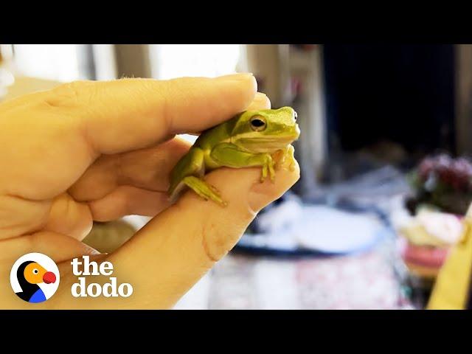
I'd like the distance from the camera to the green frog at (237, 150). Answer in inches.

Roughly 8 in

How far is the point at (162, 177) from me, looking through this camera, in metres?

Roughly 0.24 m

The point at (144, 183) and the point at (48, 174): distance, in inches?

Roughly 2 in

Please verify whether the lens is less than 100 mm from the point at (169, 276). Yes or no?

No

